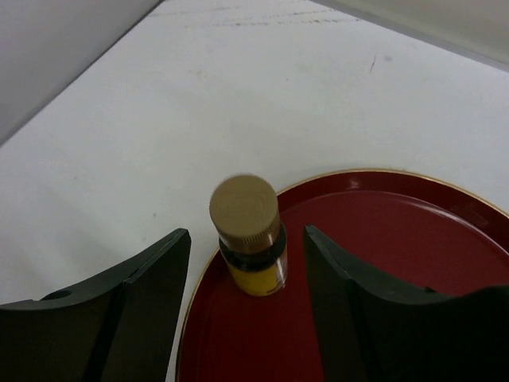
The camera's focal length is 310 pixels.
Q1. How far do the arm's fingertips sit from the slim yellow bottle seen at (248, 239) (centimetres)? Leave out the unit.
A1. 2.6

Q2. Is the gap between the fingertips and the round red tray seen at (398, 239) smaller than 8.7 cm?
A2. No

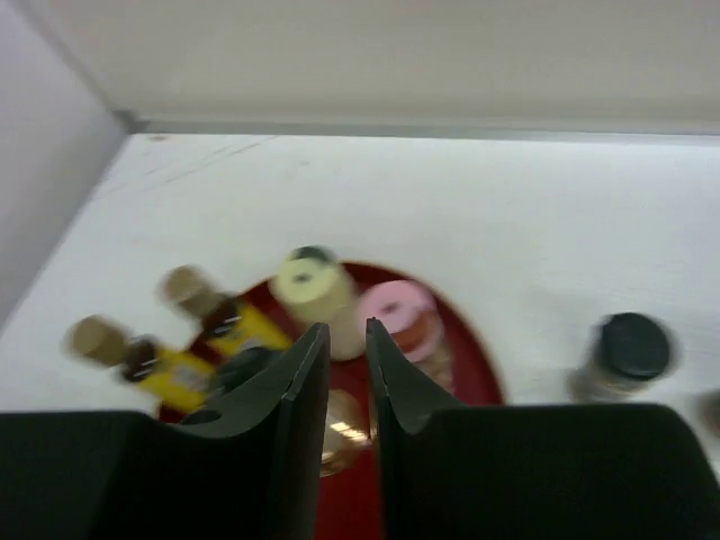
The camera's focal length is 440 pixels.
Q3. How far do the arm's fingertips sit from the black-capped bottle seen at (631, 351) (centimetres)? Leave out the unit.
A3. 18.4

